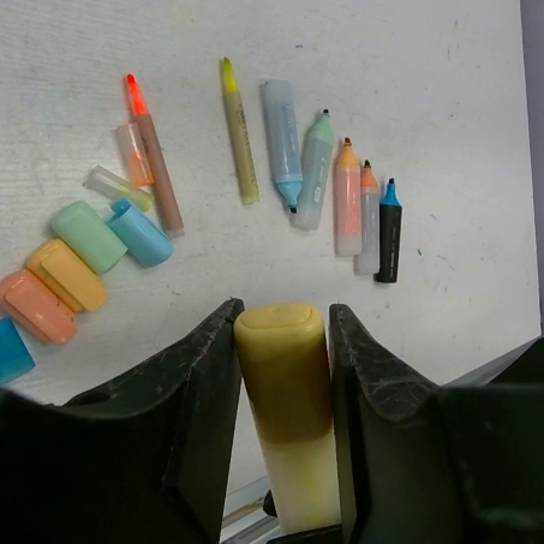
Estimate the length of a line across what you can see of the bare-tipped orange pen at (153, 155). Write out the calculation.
Physical size ~ 10.6 cm
Edges: (132, 75), (176, 237)
Apparent size = sqrt((176 - 132)**2 + (237 - 75)**2) = 168 px
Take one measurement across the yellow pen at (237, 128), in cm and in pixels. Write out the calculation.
Physical size ~ 10.6 cm
Edges: (225, 58), (251, 203)
Apparent size = sqrt((251 - 225)**2 + (203 - 58)**2) = 147 px
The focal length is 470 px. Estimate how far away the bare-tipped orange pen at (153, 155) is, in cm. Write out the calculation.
Distance = focal length * physical size / apparent size = 470 * 10.6 / 168 = 29.7 cm
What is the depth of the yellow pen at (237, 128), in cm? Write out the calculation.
Distance = focal length * physical size / apparent size = 470 * 10.6 / 147 = 33.9 cm
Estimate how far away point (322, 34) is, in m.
0.405
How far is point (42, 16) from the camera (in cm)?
26.7
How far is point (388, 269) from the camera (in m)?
0.443
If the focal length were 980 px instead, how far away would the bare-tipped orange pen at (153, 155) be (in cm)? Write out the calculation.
Distance = focal length * physical size / apparent size = 980 * 10.6 / 168 = 61.8 cm
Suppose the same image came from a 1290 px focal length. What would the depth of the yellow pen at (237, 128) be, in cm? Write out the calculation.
Distance = focal length * physical size / apparent size = 1290 * 10.6 / 147 = 93.0 cm
